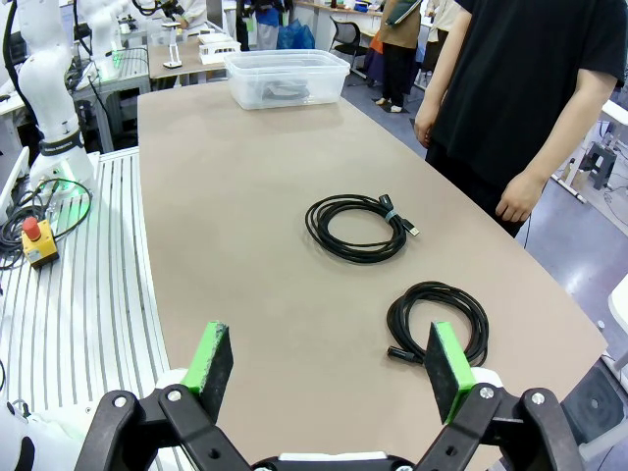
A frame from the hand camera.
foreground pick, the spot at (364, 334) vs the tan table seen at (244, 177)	The spot at (364, 334)
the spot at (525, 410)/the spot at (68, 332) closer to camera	The spot at (525, 410)
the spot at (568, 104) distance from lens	0.59 m
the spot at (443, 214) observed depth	0.62 m
